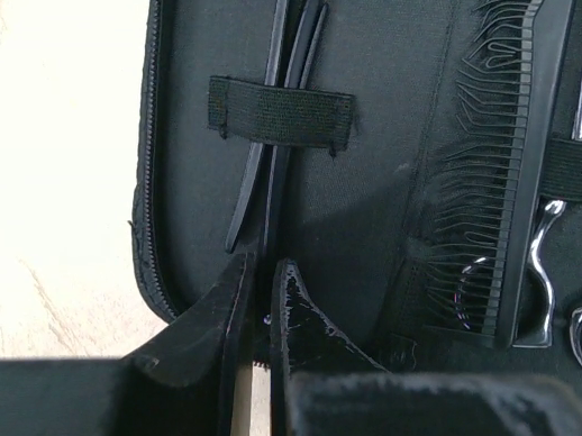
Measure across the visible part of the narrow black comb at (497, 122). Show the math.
Actual span ≈ 2.2 cm
Edge pixels: (458, 116), (548, 132)
Apparent span = sqrt((548 - 458)^2 + (132 - 116)^2) = 91 px
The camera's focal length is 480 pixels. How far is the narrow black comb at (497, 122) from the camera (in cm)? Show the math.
Distance from the camera = focal length * actual span / apparent span = 480 * 2.2 / 91 = 11.6 cm
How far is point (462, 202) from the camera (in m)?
0.127
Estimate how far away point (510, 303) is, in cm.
12.1
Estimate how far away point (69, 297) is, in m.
0.195
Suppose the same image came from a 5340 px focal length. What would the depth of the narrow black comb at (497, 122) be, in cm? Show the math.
Distance from the camera = focal length * actual span / apparent span = 5340 * 2.2 / 91 = 129.1 cm
